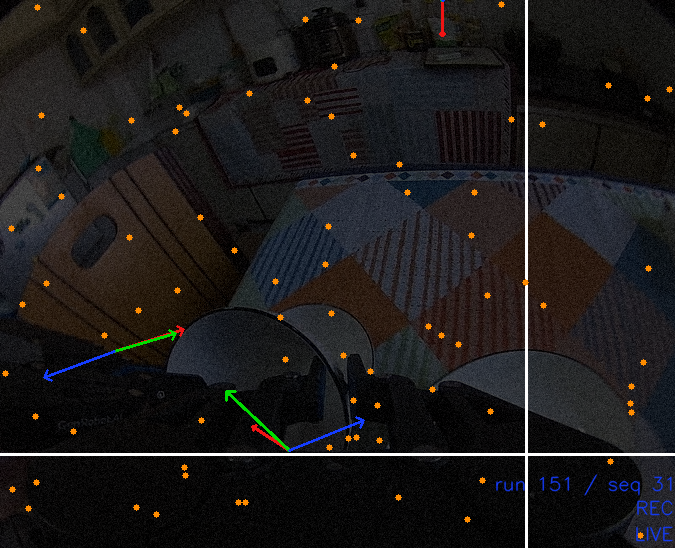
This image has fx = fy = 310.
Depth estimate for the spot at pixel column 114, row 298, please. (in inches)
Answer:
17 inches
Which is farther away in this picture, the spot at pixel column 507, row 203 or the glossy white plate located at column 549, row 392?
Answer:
The spot at pixel column 507, row 203
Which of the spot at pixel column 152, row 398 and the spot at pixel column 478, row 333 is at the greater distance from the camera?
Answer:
The spot at pixel column 478, row 333
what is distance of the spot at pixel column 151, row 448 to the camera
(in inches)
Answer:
2 inches
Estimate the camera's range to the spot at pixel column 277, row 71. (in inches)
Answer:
45 inches
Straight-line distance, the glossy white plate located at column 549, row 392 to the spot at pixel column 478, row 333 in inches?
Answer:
4 inches
